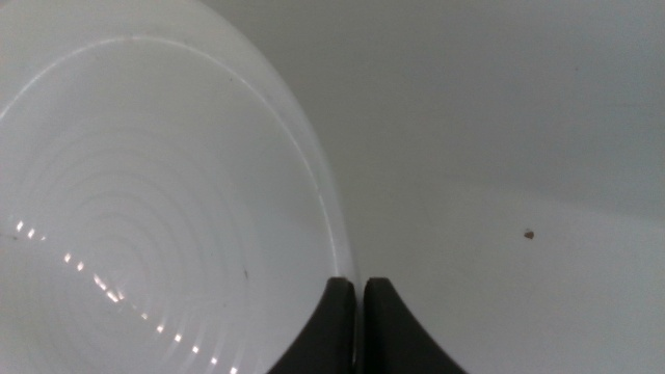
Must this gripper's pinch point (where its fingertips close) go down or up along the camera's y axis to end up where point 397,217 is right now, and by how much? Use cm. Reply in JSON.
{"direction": "up", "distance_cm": 2.2}

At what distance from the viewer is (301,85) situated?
0.19 m

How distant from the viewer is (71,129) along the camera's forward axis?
0.523ft

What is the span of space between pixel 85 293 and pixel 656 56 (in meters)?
0.21

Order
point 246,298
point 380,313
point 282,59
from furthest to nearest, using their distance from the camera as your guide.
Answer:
point 282,59
point 246,298
point 380,313

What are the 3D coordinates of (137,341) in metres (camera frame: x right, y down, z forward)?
(-0.061, 0.049, 0.153)

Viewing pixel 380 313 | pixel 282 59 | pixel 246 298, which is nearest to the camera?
pixel 380 313

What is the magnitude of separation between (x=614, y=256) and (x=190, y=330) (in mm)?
139

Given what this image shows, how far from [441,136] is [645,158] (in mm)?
66

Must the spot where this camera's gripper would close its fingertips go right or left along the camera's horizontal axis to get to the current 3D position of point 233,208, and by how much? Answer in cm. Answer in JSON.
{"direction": "left", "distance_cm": 3.6}

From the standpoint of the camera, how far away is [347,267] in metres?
0.17

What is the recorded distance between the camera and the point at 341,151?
180 mm

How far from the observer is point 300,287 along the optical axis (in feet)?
0.48

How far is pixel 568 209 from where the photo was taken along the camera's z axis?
159 millimetres

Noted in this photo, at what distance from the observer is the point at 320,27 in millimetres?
191

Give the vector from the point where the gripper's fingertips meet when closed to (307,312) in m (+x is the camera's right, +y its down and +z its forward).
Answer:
(-0.013, 0.006, 0.027)

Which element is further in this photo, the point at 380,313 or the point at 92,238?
the point at 92,238

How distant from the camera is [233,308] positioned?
5.81 inches

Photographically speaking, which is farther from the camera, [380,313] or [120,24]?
[120,24]

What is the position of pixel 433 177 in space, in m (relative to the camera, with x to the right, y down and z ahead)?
(0.039, -0.004, 0.171)

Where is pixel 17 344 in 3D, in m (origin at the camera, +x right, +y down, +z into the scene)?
(-0.107, 0.054, 0.163)

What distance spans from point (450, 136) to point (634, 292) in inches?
3.06

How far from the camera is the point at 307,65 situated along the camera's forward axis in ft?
0.62

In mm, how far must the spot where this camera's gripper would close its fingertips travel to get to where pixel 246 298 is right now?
43

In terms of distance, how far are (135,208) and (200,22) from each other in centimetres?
9.4

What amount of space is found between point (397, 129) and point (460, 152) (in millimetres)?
25
